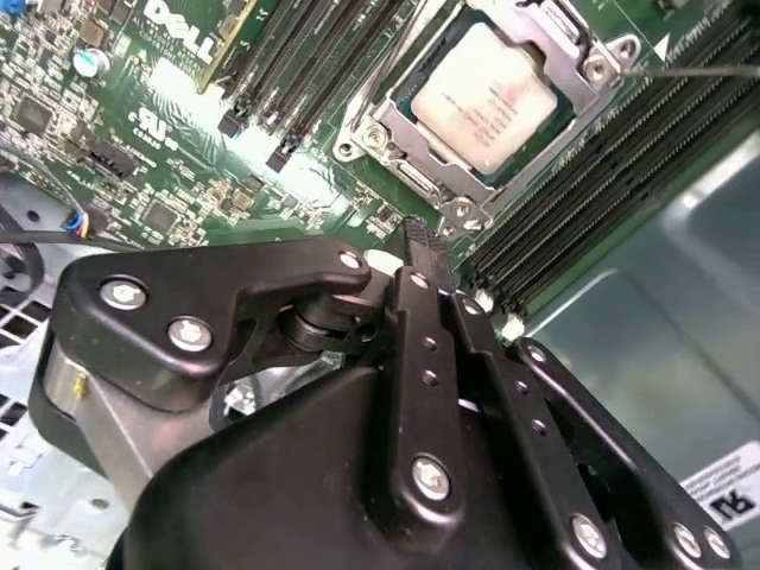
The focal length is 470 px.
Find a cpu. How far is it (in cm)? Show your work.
Location: (493, 94)
Edge pixels: (441, 60), (529, 137)
Size in the image = √((529 - 441)² + (137 - 60)²) = 117 px
Actual size ≈ 4.3 cm
Depth = focal length × actual size / size in the image = 470 × 4.3 / 117 = 17.3 cm
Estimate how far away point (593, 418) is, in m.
0.103
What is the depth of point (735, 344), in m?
0.145
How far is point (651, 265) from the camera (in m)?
0.189
